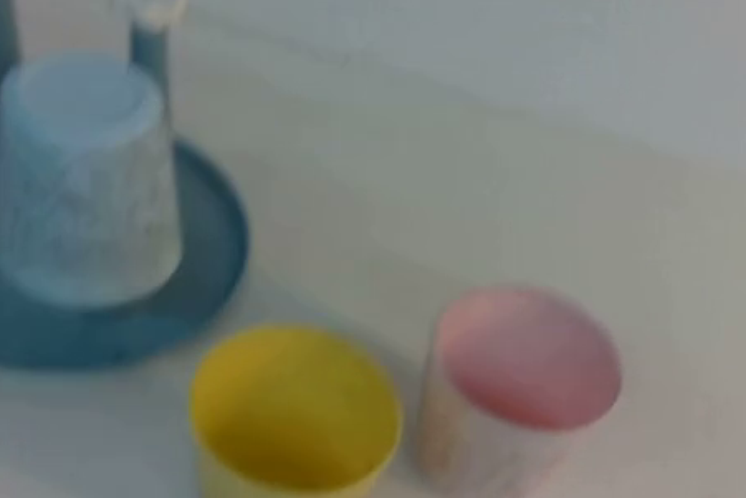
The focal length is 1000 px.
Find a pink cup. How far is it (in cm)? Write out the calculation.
Location: (525, 373)
Opposite edges: (425, 378), (599, 416)
Size in pixels = √((599 − 425)² + (416 − 378)²) = 178 px
Actual size ≈ 8.0 cm
Distance = focal length × actual size ÷ size in pixels = 1000 × 8.0 ÷ 178 = 44.9 cm
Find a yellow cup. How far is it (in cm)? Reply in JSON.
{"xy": [296, 414], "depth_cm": 45.6}
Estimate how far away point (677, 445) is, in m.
0.552
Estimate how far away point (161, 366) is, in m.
0.528
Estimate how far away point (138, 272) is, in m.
0.524
